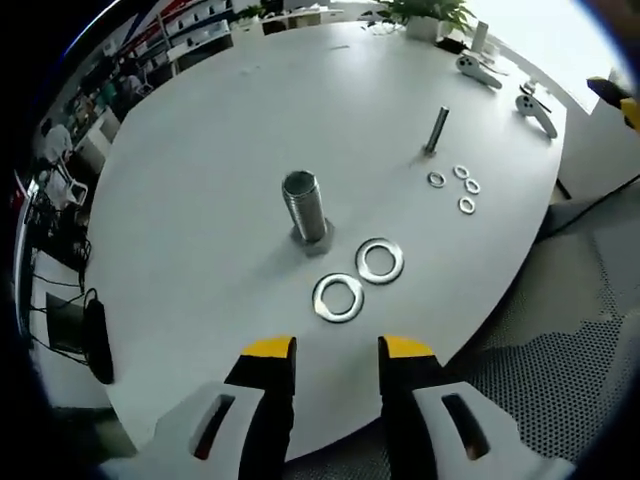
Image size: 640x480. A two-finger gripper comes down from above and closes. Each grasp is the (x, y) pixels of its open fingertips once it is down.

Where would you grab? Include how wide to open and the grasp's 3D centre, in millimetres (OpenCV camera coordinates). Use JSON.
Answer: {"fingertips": [[275, 222], [338, 205]], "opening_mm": 41, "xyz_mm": [-17, -19, 131]}

